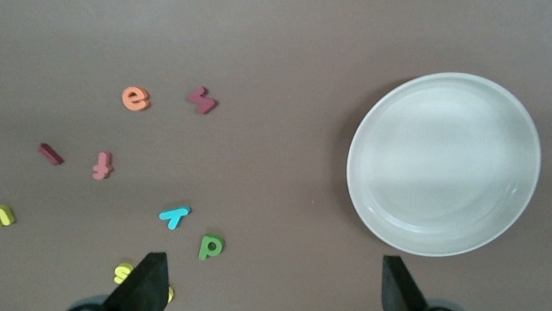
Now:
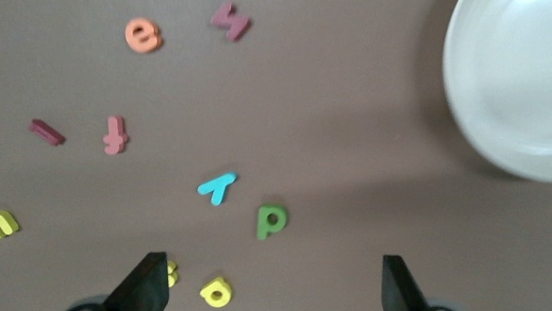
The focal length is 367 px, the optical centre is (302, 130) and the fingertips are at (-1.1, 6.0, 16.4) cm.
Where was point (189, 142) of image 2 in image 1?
[158, 179]
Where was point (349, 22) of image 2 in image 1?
[289, 115]
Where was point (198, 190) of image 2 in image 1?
[159, 216]
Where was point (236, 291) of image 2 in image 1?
[177, 294]
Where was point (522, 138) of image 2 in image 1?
[399, 219]
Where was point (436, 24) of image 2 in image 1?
[349, 128]
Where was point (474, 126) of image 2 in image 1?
[363, 205]
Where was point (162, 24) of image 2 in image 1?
[151, 92]
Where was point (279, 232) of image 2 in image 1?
[215, 256]
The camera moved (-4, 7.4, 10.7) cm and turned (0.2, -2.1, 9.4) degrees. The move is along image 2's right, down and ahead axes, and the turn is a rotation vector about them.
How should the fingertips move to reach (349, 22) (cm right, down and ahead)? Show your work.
Match in image 1: (289, 115)
Lens distortion: small
With the camera's turn undone = (289, 115) rotated by (-0.2, 2.1, -9.4) degrees = (300, 118)
Parallax in y = 118 - 22 = 96 px
Pixels from centre = 118 - 130 = -12 px
Depth = (focal length * move down - pixels from centre * move ahead) / parallax = (367 * 7.4 - (-12) * 10.7) / 96 = (2715.8 - (-128.4)) / 96 = 2844.2 / 96 = 29.6 cm
Right of the camera = (x - centre x) * depth / focal length = (349 - 302) * 29.6 / 367 = 3.8 cm
Down from the camera = (y - centre y) * depth / focal length = (22 - 130) * 29.6 / 367 = -8.7 cm
Offset = (right, down, depth) - fingertips = (3.8, -8.7, 29.6) - (-1.1, 6.0, 16.4) = (4.9, -14.7, 13.2) cm
Between the fingers? no
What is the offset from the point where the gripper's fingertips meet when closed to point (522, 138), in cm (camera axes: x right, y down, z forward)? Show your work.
Match in image 1: (399, 219)
Lens distortion: small
With the camera's turn undone = (399, 219) rotated by (-0.2, 2.1, -9.4) degrees = (427, 203)
Parallax in x = 427 - 522 = -95 px
Pixels from centre = 427 - 302 = 125 px
Depth = (focal length * move right - pixels from centre * move ahead) / parallax = (367 * (-4) - 125 * 10.7) / (-95) = (-1468 - 1337.5) / (-95) = -2805.5 / (-95) = 29.5 cm
Right of the camera ≈ 17.9 cm
Down from the camera ≈ 0.7 cm
Offset = (right, down, depth) - fingertips = (17.9, 0.7, 29.5) - (-1.1, 6.0, 16.4) = (19.0, -5.3, 13.1) cm
Between the fingers? no
